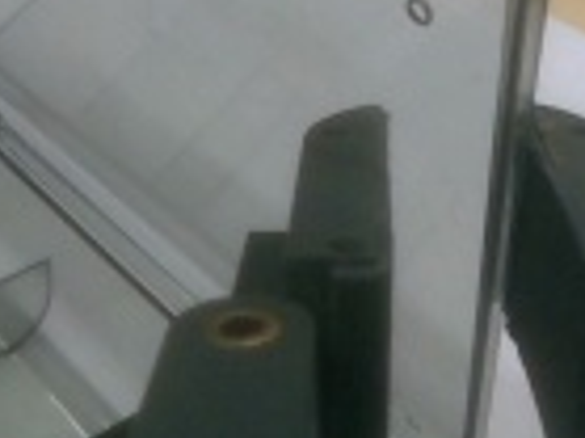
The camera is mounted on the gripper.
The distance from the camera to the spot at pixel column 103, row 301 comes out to 221 mm.
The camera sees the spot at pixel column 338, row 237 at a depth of 81 mm.
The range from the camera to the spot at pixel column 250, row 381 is 66 mm.
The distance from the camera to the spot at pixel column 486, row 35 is 79 mm.
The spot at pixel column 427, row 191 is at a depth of 96 mm.
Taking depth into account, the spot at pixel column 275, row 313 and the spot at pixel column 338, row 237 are 11 mm apart.
